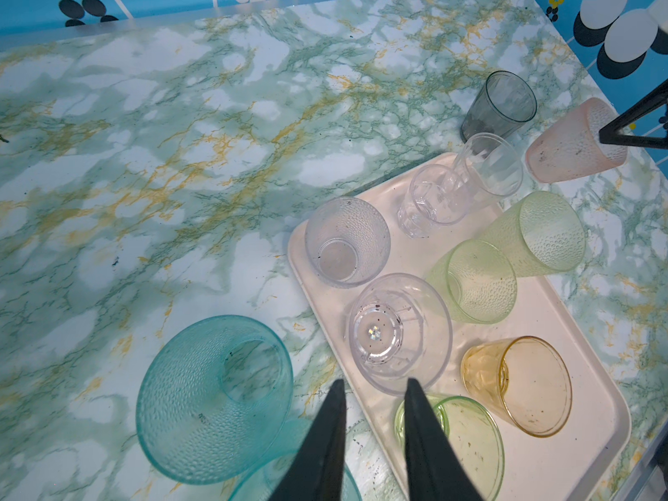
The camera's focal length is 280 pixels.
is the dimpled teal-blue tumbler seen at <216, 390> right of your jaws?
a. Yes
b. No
b
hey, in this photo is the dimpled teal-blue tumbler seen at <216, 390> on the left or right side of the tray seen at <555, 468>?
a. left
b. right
a
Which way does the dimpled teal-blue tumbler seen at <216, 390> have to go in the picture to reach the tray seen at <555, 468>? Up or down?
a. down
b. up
a
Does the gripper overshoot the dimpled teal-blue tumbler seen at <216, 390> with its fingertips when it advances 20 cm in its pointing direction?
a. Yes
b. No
a
